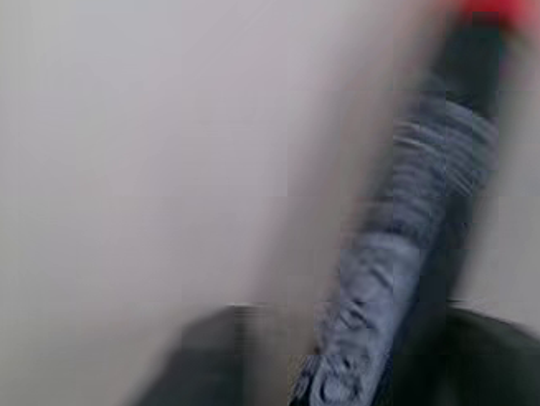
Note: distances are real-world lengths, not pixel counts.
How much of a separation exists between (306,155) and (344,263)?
23 millimetres

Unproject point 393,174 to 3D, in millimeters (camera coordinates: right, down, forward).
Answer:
(17, -4, 91)

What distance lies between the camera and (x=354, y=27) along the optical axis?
0.366 feet

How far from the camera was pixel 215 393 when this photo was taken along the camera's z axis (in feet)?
0.231

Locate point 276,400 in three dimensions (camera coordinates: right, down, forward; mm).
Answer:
(1, 29, 93)

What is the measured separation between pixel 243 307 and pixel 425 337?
0.028 m

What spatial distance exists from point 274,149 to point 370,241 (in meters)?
0.026

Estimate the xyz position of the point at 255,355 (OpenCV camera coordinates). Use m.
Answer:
(-0.002, 0.023, 0.095)

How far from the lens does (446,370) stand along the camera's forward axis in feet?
0.281

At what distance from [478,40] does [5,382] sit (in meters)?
0.084

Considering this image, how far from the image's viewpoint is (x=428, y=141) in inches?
3.56

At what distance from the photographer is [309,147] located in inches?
4.17

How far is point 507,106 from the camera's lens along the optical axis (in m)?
0.102

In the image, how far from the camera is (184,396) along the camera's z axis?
70mm

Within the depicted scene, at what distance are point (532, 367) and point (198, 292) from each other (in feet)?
0.161

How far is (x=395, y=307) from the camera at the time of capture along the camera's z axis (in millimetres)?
84

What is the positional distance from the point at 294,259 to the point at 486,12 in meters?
0.047

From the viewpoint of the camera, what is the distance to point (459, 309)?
8.9 cm
